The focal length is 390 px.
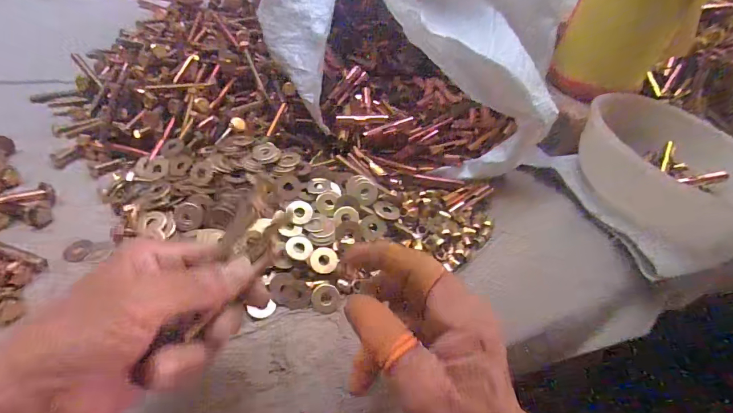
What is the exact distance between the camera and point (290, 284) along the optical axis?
0.294m

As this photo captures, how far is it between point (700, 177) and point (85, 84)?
589 mm

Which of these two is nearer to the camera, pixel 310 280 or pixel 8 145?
pixel 310 280

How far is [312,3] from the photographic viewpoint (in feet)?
1.165

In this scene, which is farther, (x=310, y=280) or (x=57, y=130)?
(x=57, y=130)

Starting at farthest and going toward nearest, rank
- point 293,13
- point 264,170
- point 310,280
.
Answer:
point 293,13
point 264,170
point 310,280

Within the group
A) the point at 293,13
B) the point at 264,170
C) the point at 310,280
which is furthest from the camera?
the point at 293,13

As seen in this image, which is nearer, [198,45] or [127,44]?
[127,44]

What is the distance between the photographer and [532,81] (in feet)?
1.057

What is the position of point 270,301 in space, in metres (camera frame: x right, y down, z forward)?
(-0.070, 0.069, 0.289)

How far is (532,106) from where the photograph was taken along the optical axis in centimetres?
31.6

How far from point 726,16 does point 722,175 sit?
20.4 cm

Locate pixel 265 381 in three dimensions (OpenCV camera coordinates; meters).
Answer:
(-0.068, 0.118, 0.266)

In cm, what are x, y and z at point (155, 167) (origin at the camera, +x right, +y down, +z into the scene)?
(-18.2, -3.3, 34.1)

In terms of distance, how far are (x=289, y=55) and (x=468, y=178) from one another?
0.201 metres

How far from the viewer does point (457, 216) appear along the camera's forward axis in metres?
0.350

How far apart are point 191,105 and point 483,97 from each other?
0.264m

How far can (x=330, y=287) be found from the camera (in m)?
0.297

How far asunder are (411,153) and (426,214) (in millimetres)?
60

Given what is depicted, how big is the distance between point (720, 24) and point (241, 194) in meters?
0.528

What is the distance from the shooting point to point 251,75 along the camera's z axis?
1.311 ft

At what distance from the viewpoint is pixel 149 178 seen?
33.7 centimetres

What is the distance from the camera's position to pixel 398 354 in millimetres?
184
